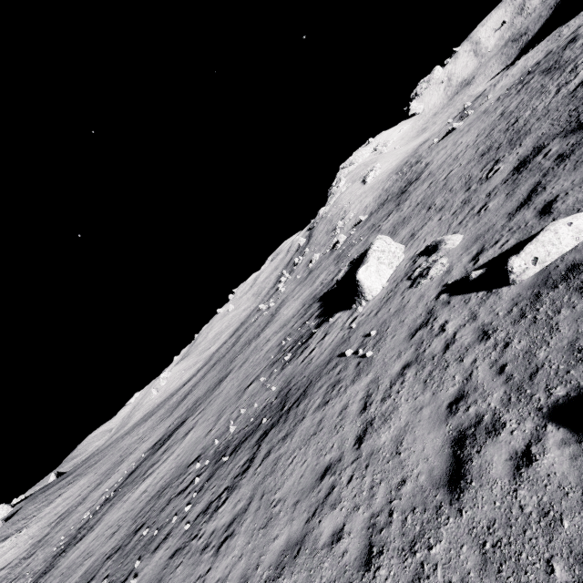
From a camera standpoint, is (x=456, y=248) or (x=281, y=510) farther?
(x=456, y=248)

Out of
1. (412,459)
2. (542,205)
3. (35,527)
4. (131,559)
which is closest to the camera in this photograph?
(412,459)

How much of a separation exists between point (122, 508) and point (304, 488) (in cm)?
2131

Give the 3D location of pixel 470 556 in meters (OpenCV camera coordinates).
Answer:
(2.69, 3.98, 4.38)

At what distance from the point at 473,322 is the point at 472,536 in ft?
18.6

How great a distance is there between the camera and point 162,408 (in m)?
58.3

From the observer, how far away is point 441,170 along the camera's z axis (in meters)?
33.6

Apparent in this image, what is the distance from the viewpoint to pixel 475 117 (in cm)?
4728

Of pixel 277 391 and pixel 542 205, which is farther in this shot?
pixel 277 391

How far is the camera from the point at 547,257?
26.7 ft

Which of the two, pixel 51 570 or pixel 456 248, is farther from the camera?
pixel 51 570

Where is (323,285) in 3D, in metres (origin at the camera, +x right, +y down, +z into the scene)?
(3.98, -0.73, 35.84)

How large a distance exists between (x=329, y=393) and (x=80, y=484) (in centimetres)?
5846

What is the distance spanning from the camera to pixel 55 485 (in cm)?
6241

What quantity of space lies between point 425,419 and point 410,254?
1358 centimetres

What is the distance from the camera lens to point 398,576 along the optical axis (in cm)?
490

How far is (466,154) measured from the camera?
29.6 m

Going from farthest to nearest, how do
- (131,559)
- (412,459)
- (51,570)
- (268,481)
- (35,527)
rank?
(35,527) > (51,570) > (131,559) > (268,481) > (412,459)

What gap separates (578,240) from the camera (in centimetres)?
783

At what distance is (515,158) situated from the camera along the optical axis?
18.3m

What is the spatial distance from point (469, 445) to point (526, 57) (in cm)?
8053

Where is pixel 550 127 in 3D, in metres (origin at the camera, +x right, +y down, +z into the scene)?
(15.59, -9.83, 17.53)

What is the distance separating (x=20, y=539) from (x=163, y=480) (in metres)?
41.8
